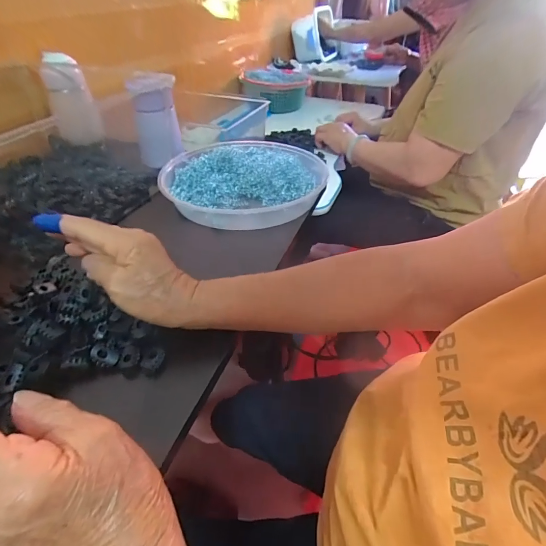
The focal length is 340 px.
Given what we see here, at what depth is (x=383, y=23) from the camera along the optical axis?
131.7 centimetres

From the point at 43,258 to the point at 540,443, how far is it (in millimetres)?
454

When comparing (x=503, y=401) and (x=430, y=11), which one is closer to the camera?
(x=503, y=401)

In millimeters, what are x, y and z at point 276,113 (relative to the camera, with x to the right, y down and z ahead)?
(12, -526, 1129)

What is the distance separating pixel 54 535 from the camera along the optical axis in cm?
14.7

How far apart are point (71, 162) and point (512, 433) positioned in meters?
0.621

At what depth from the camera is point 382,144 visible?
0.722m

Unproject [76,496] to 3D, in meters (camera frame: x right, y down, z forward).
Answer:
(-0.086, 0.098, 0.150)

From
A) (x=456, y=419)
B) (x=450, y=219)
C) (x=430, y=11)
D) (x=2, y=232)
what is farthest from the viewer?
(x=430, y=11)

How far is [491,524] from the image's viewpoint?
16.8cm

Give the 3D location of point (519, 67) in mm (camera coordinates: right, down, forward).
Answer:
(394, -328, 546)

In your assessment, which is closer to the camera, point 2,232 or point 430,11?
point 2,232

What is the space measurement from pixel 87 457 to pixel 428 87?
30.92 inches

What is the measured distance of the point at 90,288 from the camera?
30.7 centimetres

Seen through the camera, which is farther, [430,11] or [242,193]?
[430,11]

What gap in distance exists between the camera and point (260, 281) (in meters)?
0.297

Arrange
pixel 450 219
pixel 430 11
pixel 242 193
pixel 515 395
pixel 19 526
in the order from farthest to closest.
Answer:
1. pixel 430 11
2. pixel 450 219
3. pixel 242 193
4. pixel 515 395
5. pixel 19 526

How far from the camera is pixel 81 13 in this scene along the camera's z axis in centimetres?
67.4

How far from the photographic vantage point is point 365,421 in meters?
0.288

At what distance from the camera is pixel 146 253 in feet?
0.912

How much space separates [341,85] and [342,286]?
4.109ft

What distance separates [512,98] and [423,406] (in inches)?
23.48

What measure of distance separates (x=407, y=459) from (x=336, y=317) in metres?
0.117
